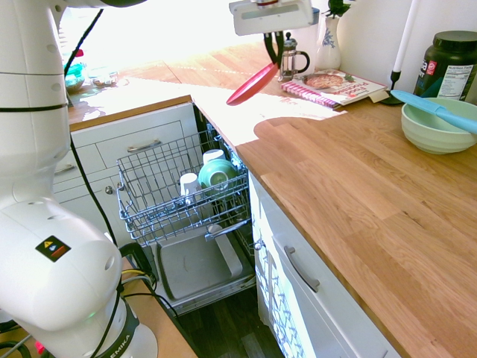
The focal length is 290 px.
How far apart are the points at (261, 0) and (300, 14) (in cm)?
9.7
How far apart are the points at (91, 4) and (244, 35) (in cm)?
51.9
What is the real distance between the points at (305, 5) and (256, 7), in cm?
12.0
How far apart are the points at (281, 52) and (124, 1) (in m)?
0.555
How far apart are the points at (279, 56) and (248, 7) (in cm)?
14.0
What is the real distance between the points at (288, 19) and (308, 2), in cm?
5.7
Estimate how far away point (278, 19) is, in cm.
70.3
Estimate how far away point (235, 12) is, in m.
0.722
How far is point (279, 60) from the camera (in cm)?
77.7
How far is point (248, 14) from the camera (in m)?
0.718
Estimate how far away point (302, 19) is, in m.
0.688
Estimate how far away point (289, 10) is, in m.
0.685
